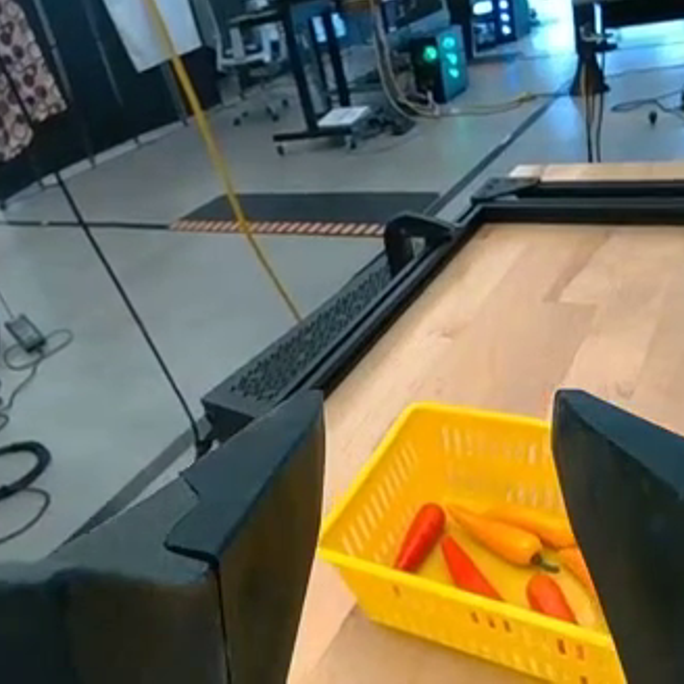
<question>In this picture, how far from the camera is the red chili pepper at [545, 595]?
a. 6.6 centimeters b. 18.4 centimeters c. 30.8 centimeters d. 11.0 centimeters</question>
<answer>c</answer>
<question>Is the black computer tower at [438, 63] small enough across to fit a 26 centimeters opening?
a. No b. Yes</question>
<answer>a</answer>
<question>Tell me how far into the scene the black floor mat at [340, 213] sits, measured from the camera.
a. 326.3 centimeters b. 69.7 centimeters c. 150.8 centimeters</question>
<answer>a</answer>
